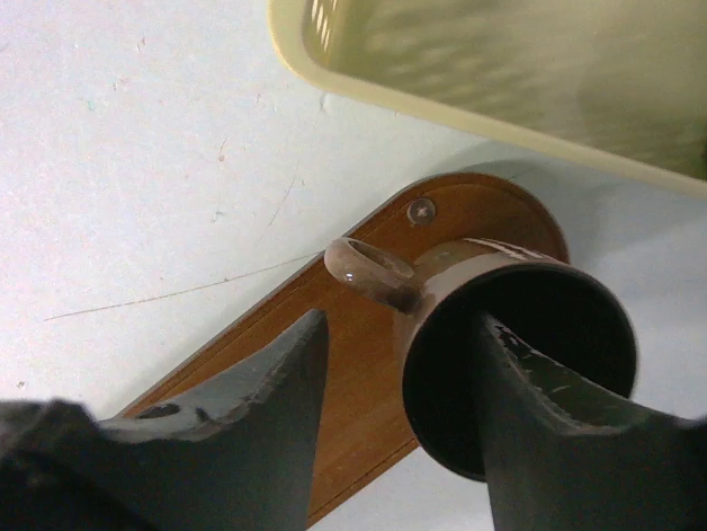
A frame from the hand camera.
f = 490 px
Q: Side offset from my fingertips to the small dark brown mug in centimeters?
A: 2.0 centimetres right.
